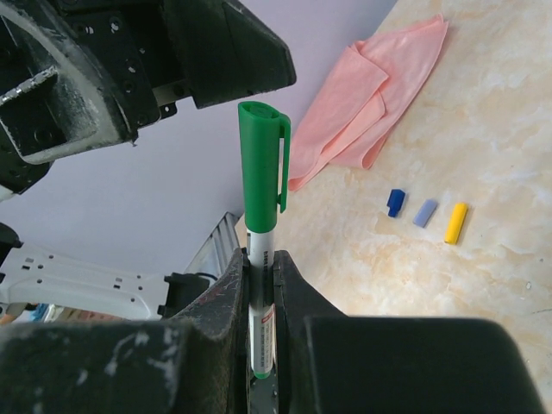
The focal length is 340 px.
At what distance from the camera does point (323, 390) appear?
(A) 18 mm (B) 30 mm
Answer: (B)
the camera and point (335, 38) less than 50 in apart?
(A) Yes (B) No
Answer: (A)
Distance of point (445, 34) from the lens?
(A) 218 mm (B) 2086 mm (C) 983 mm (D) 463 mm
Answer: (D)
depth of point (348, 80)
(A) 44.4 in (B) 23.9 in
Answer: (B)
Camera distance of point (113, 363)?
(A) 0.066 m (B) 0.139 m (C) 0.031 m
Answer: (C)
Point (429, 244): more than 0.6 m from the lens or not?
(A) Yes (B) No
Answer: (B)
